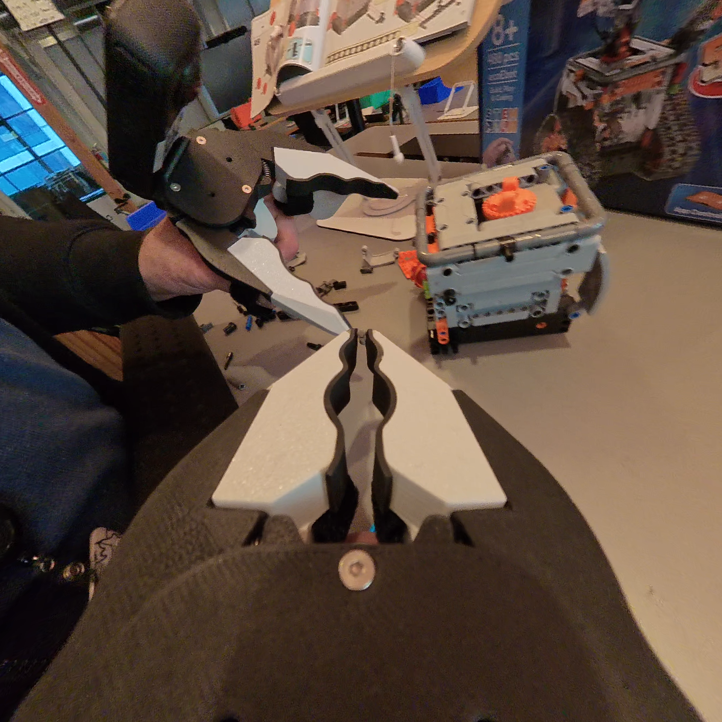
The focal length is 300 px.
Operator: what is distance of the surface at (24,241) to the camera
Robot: ~25.5 cm
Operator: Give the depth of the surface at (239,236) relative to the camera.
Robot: ~21.1 cm
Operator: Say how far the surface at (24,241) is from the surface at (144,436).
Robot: ~19.1 cm
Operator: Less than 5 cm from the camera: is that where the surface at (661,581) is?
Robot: no
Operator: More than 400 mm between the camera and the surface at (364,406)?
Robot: no
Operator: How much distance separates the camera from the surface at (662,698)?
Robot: ~4.1 cm
